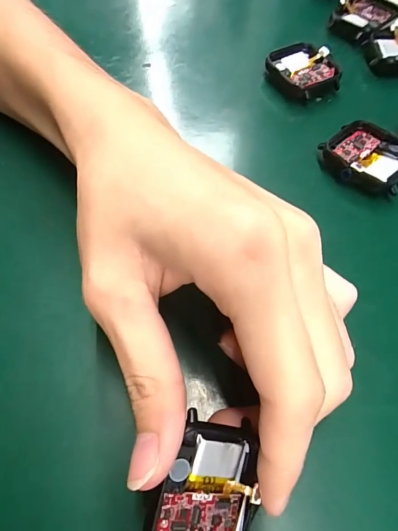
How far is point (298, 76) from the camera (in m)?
0.22
